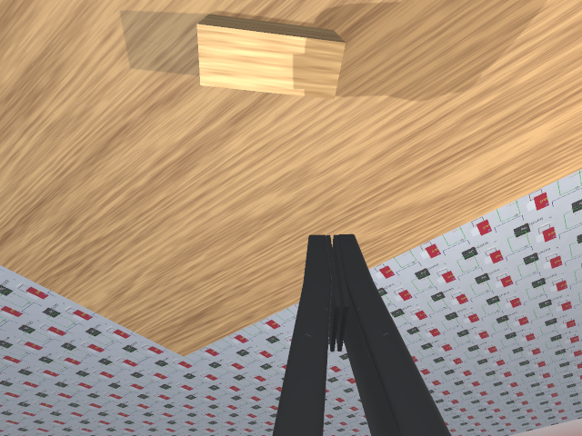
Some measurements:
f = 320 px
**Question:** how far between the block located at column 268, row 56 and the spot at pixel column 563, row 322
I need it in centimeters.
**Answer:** About 255.2 cm.

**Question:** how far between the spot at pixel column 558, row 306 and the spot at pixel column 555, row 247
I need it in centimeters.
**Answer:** About 57.8 cm.

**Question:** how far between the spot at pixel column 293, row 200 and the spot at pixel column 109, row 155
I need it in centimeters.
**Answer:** About 21.8 cm.

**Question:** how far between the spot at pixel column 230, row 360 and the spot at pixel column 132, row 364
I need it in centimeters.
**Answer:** About 62.6 cm.

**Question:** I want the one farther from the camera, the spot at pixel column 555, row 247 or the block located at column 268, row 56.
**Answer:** The spot at pixel column 555, row 247 is further away.

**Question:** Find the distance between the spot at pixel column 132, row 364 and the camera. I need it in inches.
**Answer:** Estimated at 79.9 in.

